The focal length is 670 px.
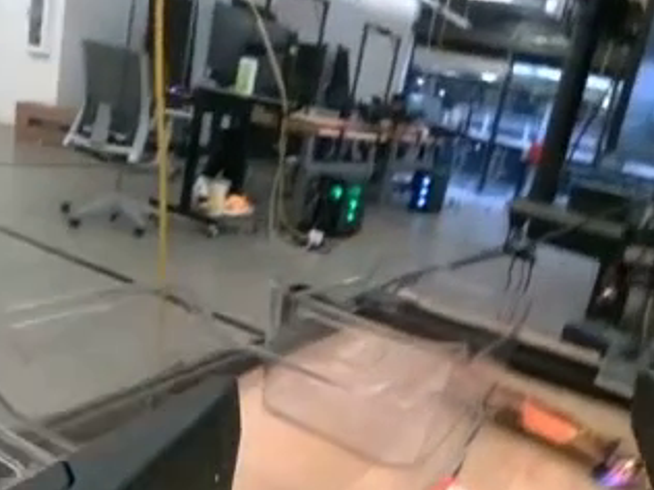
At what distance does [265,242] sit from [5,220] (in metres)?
1.547

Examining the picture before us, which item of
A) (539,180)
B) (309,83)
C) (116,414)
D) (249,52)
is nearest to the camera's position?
(116,414)

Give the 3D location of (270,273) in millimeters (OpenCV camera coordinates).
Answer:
(-321, 169, 3860)

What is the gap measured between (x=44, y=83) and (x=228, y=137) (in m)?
2.500

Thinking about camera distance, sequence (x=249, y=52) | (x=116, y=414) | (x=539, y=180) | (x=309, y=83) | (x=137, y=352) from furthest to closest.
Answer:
(x=309, y=83) → (x=249, y=52) → (x=137, y=352) → (x=539, y=180) → (x=116, y=414)

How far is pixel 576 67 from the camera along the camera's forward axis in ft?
3.769

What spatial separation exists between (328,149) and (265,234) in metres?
0.964

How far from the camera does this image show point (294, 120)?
4637 millimetres

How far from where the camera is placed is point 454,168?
17.253 ft

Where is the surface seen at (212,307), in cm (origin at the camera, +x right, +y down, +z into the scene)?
(-53.4, 29.3, 316.6)

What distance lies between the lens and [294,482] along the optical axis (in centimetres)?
44.8

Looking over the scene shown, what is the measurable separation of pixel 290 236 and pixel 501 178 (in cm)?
171.9

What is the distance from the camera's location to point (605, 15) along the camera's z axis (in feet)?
3.705

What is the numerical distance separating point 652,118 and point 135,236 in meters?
3.381

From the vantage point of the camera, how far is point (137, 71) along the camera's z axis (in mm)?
3946

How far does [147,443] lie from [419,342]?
698 mm

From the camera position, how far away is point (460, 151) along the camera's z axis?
17.122ft

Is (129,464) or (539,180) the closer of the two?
(129,464)

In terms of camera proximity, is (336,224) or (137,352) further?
(336,224)

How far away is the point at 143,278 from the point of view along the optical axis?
334.6 cm

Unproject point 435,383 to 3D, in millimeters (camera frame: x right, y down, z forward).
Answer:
(107, 136, 647)

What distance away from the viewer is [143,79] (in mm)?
3947
